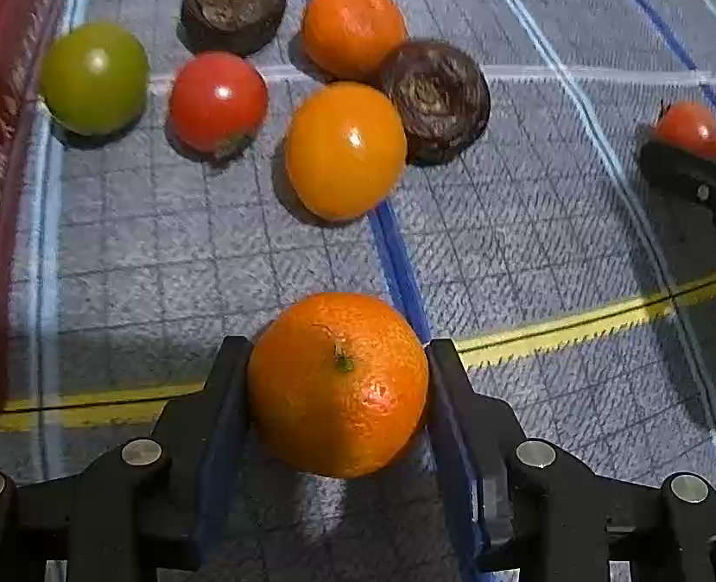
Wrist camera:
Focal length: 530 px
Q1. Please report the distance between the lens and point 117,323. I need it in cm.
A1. I'd say 13.4 cm.

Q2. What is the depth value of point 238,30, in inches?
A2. About 6.5 in from the camera.

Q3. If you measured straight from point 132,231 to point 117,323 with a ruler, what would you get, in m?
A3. 0.028 m

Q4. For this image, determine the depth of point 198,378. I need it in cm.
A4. 13.3 cm or so.

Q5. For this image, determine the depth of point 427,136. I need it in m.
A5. Approximately 0.159 m.

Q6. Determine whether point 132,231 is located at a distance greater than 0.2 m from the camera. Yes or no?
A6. no

